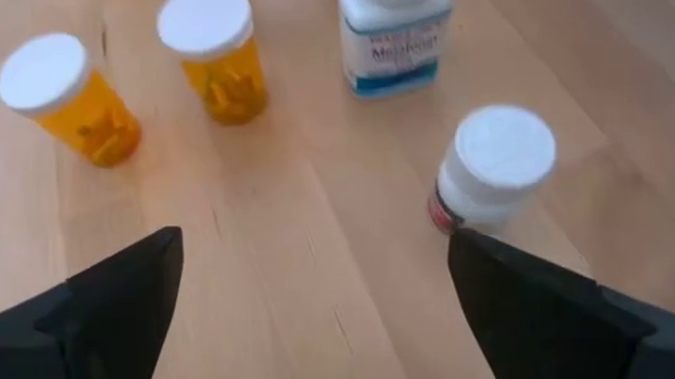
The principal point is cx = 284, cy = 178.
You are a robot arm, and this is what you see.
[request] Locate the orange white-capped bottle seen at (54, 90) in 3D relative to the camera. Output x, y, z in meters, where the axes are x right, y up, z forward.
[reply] (-0.104, 0.039, 0.196)
